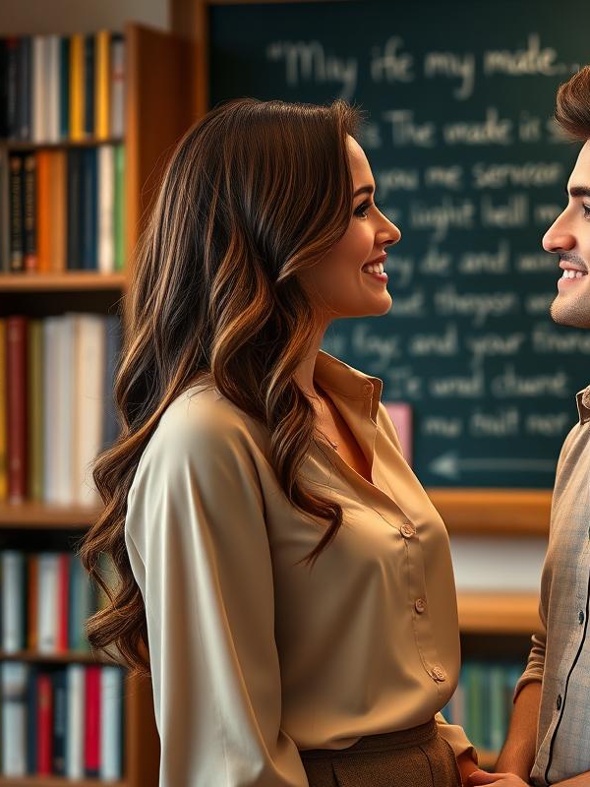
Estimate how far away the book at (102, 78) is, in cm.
325.4
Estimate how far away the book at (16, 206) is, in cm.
333.4
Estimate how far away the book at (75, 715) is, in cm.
336.3
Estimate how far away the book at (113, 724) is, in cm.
332.8
